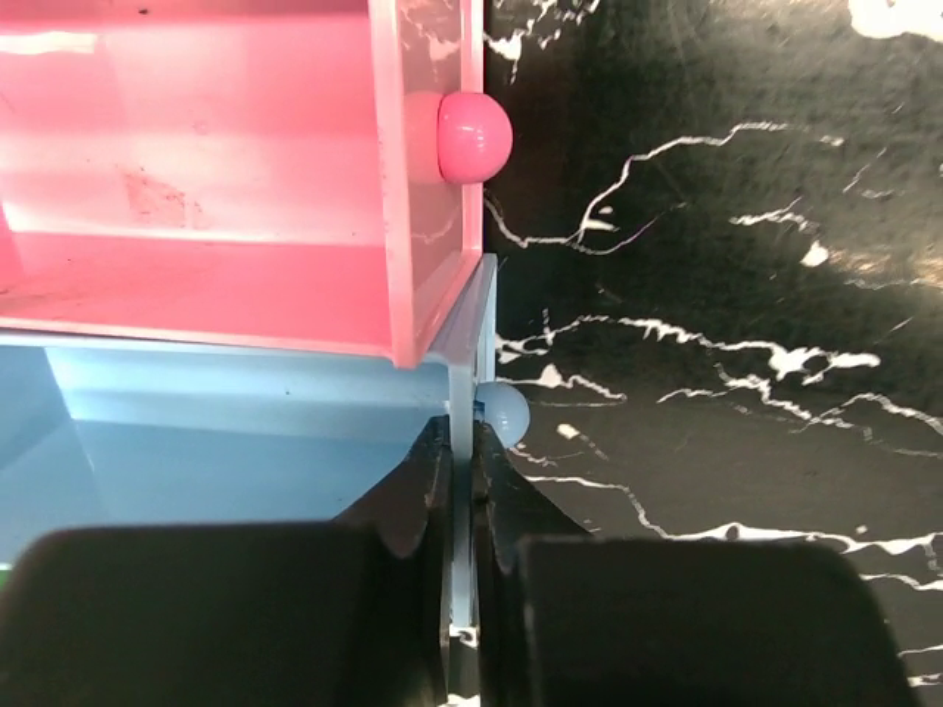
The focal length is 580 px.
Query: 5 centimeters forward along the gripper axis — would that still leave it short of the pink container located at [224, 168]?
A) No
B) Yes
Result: B)
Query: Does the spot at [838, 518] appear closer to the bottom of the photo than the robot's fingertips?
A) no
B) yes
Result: B)
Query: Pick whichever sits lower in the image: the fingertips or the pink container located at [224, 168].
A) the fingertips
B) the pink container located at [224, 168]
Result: A)
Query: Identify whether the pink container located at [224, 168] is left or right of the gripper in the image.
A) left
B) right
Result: A)
